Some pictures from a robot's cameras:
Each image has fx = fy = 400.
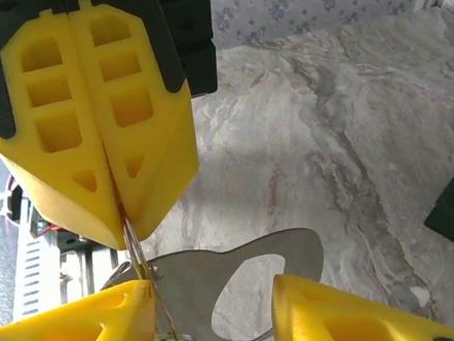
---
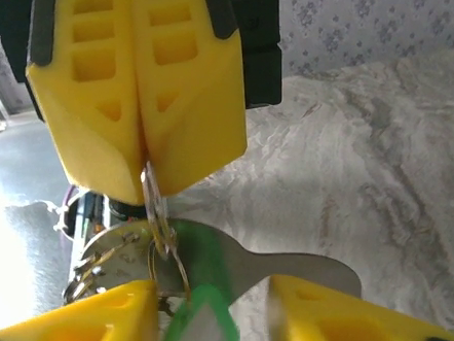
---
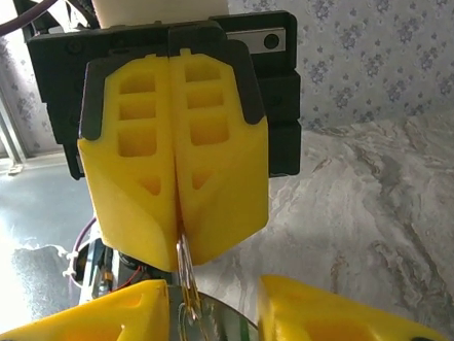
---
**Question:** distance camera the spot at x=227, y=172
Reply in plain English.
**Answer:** It's 3.8 inches away.

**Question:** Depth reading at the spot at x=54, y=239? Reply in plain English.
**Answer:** Roughly 23.6 inches from the viewpoint.

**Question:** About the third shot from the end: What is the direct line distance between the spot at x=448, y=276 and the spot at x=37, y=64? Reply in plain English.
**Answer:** approx 18.5 inches

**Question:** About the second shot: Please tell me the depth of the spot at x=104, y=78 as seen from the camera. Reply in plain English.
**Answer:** Roughly 3.7 inches.

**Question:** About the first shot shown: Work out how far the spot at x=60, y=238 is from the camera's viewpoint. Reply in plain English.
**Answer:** 19.0 inches.

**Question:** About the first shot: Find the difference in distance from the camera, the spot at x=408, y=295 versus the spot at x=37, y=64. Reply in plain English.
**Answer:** About 13.0 inches further away.

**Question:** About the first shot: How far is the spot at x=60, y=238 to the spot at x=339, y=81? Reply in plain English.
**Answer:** I get 19.4 inches.

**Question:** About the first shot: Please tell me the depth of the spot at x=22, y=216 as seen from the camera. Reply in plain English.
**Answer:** Close to 20.4 inches.

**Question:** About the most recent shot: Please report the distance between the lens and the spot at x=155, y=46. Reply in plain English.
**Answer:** Looks like 5.5 inches.

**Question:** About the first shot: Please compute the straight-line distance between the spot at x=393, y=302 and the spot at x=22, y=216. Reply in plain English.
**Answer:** Approximately 17.9 inches.

